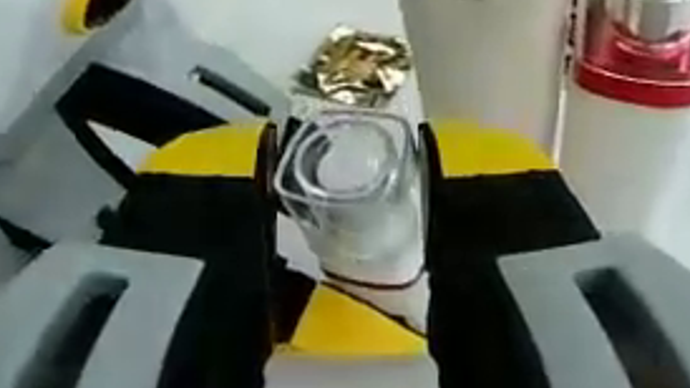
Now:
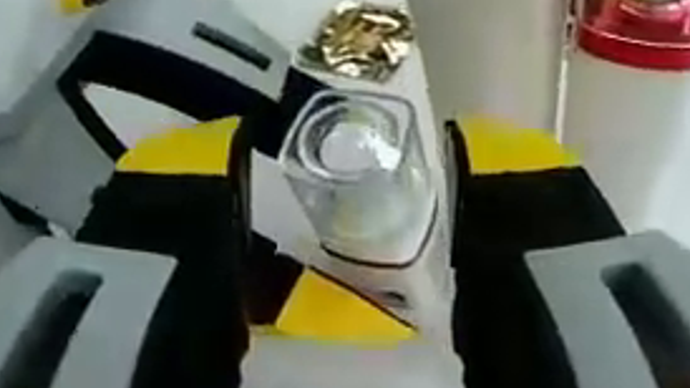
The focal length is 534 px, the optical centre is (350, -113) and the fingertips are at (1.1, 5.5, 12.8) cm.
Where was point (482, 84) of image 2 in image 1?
[480, 117]
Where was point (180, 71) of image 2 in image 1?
[175, 111]
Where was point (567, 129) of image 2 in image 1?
[563, 160]
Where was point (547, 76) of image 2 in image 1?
[545, 111]
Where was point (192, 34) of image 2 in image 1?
[189, 76]
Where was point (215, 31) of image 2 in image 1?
[213, 75]
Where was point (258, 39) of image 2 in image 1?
[256, 84]
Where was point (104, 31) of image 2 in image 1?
[99, 64]
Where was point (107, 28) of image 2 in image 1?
[102, 61]
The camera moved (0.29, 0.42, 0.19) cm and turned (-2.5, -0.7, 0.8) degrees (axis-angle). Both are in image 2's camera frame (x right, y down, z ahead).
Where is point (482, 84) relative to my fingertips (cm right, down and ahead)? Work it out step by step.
In image 1: (480, 117)
Lens distortion: too large to triangulate
Depth: about 14.9 cm
Right of the camera: about 4.0 cm
Down from the camera: about 5.9 cm
From the fingertips = (right, down, depth) - fingertips = (4.0, 5.9, 14.9) - (1.1, 5.5, 12.8) = (2.9, 0.4, 2.1) cm
Would closing now pinch that exact spot? no
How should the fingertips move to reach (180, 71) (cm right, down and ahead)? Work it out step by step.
In image 1: (175, 111)
Lens distortion: too large to triangulate
Depth: about 14.4 cm
Right of the camera: about -5.0 cm
Down from the camera: about 5.4 cm
From the fingertips = (right, down, depth) - fingertips = (-5.0, 5.4, 14.4) - (1.1, 5.5, 12.8) = (-6.1, -0.1, 1.6) cm
Would closing now pinch that exact spot? no
